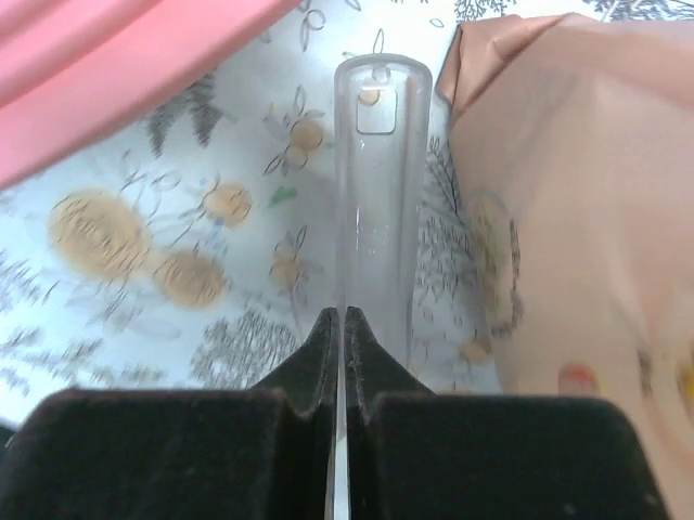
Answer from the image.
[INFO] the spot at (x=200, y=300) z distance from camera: 19 cm
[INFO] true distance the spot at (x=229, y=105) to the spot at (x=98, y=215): 7 cm
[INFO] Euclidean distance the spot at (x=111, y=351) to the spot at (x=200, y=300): 5 cm
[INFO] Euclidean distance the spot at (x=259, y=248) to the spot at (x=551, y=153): 12 cm
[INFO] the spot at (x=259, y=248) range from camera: 19 cm
